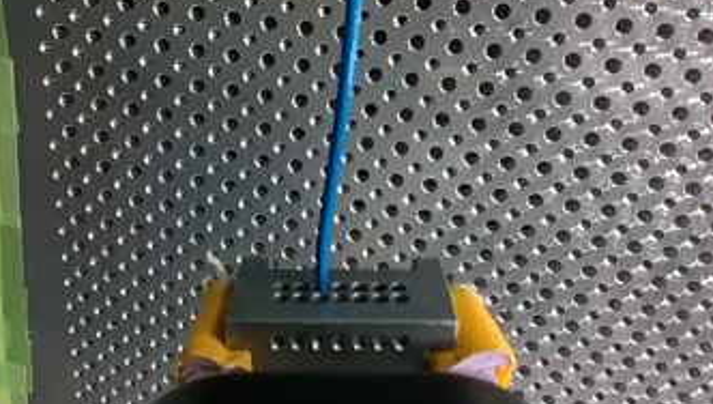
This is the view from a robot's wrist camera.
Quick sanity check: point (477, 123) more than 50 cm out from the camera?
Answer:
no
